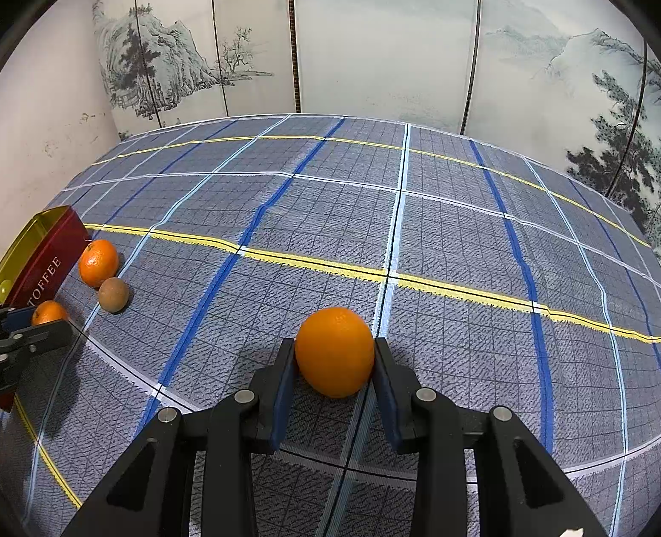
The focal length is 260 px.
> Quick one: point column 492, row 240 or point column 291, row 472, which is farther out from the camera?
a: point column 291, row 472
b: point column 492, row 240
b
> Please tell me the depth of point column 462, row 243 as seen from the camera.
a: 15 inches
b: 3 inches
c: 2 inches
d: 7 inches
d
> From where this photo was taken, how far away is point column 340, row 167?
a: 6 inches
b: 16 inches
c: 10 inches
c
> I'm checking: point column 160, row 464 further than 0.8 inches from the camera?
a: Yes
b: No
a
> Is it point column 185, row 77 or point column 133, row 116 that's farther from the camera?
a: point column 133, row 116
b: point column 185, row 77
a
